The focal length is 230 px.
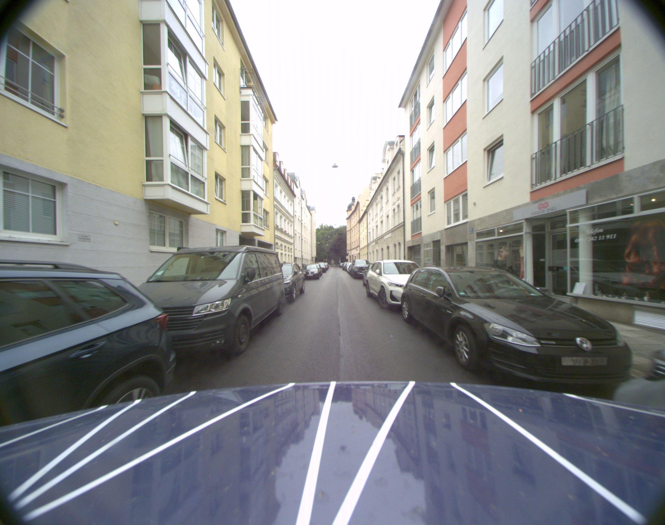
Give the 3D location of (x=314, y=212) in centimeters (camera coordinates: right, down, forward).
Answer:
(-462, -1241, 5511)

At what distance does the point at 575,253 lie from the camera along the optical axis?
6333 mm

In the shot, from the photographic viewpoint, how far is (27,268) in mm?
4313

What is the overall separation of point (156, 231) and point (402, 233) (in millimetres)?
17709

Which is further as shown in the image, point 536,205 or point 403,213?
point 403,213

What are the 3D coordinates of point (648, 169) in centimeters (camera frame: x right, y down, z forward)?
(590, -178, 437)

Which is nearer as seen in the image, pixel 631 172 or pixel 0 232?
pixel 0 232

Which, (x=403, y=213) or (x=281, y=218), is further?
(x=281, y=218)

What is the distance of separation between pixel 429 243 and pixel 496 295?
1053 centimetres

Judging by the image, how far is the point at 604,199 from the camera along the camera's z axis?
510 cm

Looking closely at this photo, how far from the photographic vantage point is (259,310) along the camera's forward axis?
510 centimetres

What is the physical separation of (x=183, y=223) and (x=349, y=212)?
232 ft

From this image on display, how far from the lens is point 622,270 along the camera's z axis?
17.3 ft

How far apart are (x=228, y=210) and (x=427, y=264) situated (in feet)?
41.2

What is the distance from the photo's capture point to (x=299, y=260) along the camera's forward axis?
37.2 meters

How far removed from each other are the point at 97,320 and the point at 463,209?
40.6 ft

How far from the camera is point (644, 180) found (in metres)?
4.43

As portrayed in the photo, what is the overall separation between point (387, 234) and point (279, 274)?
829 inches

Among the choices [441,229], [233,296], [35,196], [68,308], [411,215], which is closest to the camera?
[68,308]

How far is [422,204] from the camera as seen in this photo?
15.8m

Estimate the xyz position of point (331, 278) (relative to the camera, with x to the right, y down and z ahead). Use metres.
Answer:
(-0.26, 1.34, 23.62)

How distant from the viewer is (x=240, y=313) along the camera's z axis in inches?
158

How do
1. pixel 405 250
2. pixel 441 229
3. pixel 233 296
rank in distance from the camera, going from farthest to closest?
pixel 405 250 → pixel 441 229 → pixel 233 296
